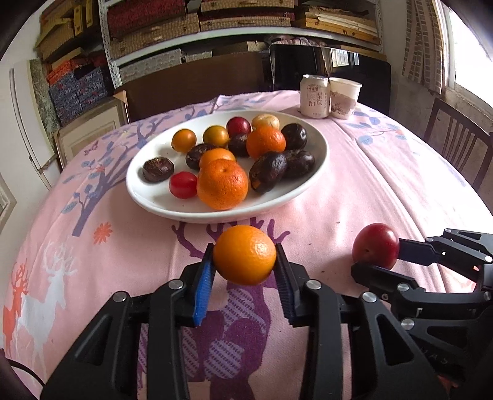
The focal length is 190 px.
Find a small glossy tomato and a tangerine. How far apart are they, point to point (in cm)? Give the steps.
Small glossy tomato: pixel (182, 182), depth ≈ 18.0 cm
Tangerine: pixel (266, 138), depth ≈ 19.7 cm
Difference across the image ≈ 9.8 cm
Depth difference = 19.7 - 18.0 = 1.7 cm
Straight-line distance = sqrt(difference across the image^2 + depth difference^2) = sqrt(9.8^2 + 1.7^2) = 9.9 cm
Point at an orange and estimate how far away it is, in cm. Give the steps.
Location: (243, 253)
Edge pixels: (216, 241), (272, 269)
Apparent span = sqrt((272 - 216)^2 + (269 - 241)^2) = 63 px
Real span ≈ 3.5 cm
Depth = focal length * real span / apparent span = 190 * 3.5 / 63 = 10.6 cm
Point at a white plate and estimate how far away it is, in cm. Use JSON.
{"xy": [154, 198], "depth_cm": 19.3}
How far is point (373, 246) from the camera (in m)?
0.11
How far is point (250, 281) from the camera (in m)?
0.10
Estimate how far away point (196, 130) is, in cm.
30.8
